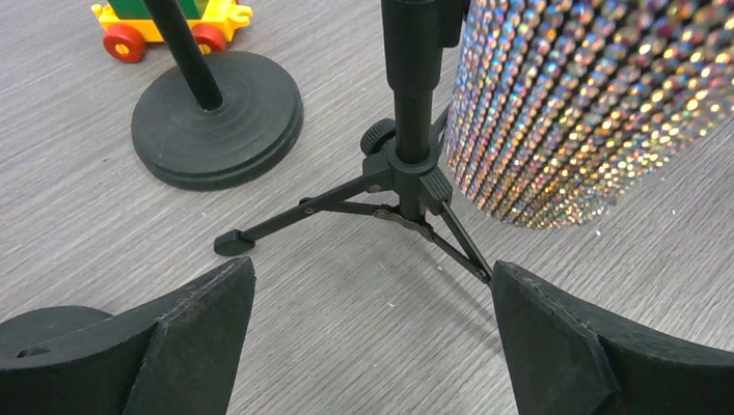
Can you see whether the surface at (665, 257) or the surface at (344, 4) is farther from the camera? -> the surface at (344, 4)
Can you see whether the surface at (442, 185) or the surface at (661, 213) is farther from the camera? -> the surface at (661, 213)
Estimate the distance from the camera to the surface at (262, 218). -> 271 mm
